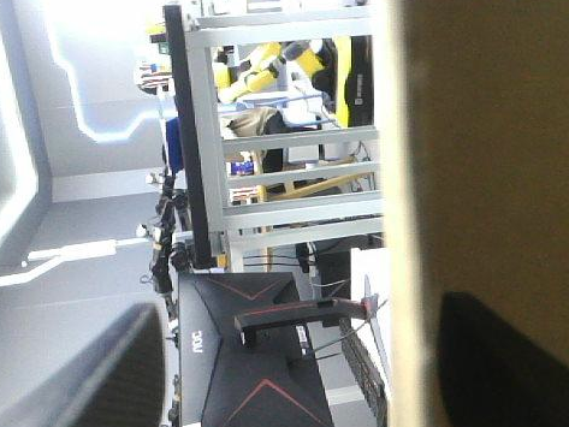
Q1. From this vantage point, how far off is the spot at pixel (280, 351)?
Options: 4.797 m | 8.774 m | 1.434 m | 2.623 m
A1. 1.434 m

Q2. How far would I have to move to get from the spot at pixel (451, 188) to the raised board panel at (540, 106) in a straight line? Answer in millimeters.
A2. 28 mm

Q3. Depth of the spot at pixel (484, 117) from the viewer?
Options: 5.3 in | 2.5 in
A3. 5.3 in

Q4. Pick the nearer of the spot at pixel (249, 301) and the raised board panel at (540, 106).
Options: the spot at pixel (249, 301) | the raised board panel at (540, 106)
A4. the raised board panel at (540, 106)

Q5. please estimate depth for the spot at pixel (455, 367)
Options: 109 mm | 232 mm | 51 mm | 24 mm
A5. 109 mm

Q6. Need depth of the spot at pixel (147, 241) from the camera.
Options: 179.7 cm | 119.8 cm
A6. 179.7 cm

